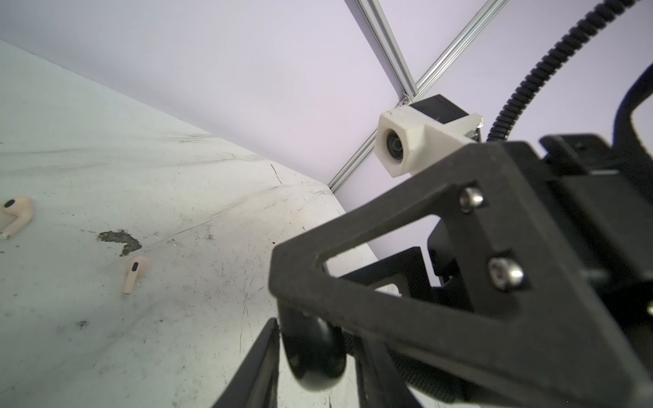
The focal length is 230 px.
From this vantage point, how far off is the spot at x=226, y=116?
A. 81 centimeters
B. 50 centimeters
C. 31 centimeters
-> B. 50 centimeters
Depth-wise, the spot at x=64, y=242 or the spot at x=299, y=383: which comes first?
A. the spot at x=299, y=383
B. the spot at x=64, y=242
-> A. the spot at x=299, y=383
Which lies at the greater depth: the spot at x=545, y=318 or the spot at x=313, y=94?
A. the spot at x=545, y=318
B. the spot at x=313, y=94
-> B. the spot at x=313, y=94
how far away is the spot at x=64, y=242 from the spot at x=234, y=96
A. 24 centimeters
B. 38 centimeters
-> B. 38 centimeters
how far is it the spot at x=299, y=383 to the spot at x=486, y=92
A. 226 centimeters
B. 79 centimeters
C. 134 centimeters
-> B. 79 centimeters
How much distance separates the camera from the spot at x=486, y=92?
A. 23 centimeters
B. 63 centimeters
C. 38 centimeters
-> B. 63 centimeters
